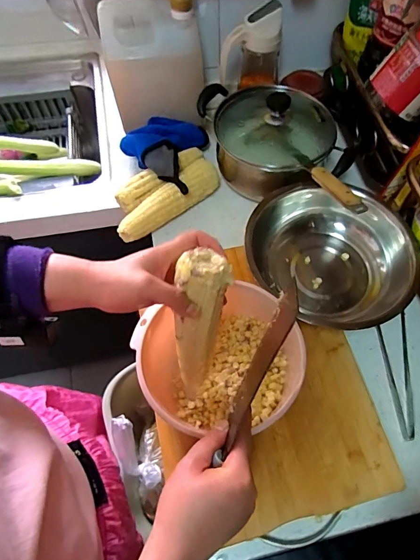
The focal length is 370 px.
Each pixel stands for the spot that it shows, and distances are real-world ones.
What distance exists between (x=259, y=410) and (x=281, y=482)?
93mm

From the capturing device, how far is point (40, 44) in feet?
3.178

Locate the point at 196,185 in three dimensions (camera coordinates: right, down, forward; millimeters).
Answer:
(-20, -160, 659)

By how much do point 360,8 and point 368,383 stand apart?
0.621 m

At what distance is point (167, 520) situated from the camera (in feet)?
0.923

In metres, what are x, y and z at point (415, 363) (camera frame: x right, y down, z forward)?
(0.324, 0.132, 0.535)

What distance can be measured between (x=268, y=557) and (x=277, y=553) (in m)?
0.012

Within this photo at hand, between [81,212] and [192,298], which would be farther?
[81,212]

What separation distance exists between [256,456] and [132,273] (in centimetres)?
28.9

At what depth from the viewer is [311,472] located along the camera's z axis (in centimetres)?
44.7

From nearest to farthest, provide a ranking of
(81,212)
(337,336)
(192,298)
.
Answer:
(192,298) → (337,336) → (81,212)

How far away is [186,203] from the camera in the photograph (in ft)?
2.172

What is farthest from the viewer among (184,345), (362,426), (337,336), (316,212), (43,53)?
(43,53)

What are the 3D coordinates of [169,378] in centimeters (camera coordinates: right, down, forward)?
(-5.4, 13.8, 50.6)

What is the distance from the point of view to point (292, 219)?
0.606 metres

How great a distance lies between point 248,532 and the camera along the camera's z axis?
415 millimetres

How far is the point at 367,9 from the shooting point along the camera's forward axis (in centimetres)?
62.5

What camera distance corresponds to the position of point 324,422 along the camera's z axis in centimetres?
48.1

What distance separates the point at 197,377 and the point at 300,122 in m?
0.481

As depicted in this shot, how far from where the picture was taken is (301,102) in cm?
66.7

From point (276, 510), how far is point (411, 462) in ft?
0.657

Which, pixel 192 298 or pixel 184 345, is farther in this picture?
pixel 184 345

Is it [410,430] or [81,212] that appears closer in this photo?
[410,430]
